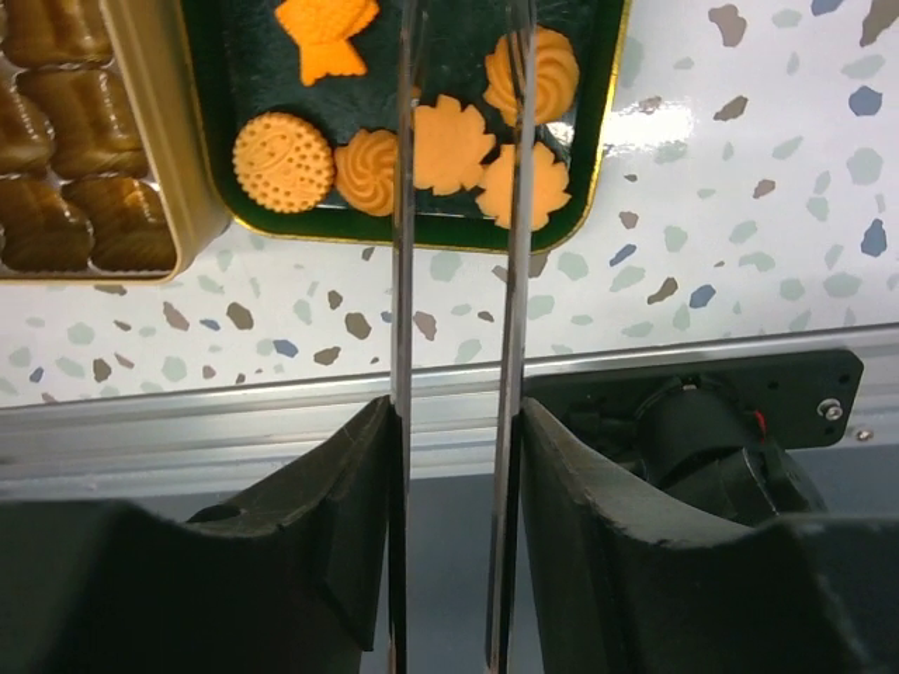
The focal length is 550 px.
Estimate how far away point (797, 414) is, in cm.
34.1
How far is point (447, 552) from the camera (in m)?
0.433
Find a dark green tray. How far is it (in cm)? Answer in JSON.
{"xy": [245, 59], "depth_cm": 25.0}
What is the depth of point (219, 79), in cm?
24.9
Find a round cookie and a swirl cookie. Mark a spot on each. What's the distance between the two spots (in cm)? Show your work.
Round cookie: pixel (283, 155), depth ~ 26.0 cm
Swirl cookie: pixel (367, 162), depth ~ 25.9 cm
Offset across the image ~ 4.0 cm
Depth offset = 26.0 - 25.9 = 0.1 cm
Straight-line distance = sqrt(offset across the image**2 + depth offset**2) = sqrt(4.0**2 + 0.1**2) = 4.0 cm
